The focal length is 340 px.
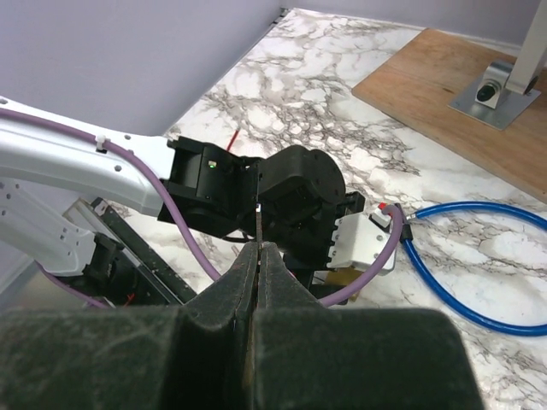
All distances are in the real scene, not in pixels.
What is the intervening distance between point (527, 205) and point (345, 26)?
573 millimetres

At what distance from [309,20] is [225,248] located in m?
0.640

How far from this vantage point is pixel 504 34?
2.051 feet

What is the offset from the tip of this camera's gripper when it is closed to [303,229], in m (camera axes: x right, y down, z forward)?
(0.037, 0.005, 0.220)

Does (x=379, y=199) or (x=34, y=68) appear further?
(x=34, y=68)

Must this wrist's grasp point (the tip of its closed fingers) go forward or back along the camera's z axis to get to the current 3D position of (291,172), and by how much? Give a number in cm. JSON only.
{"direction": "forward", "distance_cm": 13.8}

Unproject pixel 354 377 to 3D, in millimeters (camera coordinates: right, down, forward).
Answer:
(7, 15, 30)

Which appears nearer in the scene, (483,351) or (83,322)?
(83,322)

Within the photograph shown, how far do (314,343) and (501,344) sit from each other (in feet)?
1.584

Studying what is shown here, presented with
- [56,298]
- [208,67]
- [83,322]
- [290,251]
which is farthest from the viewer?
[208,67]

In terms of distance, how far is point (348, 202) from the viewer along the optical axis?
41.2cm

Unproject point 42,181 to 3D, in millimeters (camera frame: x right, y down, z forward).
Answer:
(-200, -22, 284)

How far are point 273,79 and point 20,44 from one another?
1.579 feet

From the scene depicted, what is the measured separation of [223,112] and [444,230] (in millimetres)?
529

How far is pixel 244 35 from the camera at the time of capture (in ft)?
2.958

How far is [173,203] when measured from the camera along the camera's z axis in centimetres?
28.4

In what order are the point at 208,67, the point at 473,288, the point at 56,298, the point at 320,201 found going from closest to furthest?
1. the point at 320,201
2. the point at 473,288
3. the point at 56,298
4. the point at 208,67

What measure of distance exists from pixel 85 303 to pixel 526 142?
2.599ft

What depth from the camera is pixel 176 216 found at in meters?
0.278

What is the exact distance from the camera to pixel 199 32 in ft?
2.641

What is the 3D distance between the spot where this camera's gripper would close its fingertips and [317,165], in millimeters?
174

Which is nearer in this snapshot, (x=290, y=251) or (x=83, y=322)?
(x=83, y=322)

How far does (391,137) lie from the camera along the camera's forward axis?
0.600m

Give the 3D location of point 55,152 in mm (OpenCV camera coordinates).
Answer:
(-176, -43, 265)

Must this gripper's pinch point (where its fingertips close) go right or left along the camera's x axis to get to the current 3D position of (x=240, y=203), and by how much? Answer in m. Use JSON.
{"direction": "left", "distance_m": 0.029}

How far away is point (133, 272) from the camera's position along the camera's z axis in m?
0.597

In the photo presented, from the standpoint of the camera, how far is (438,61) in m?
0.640
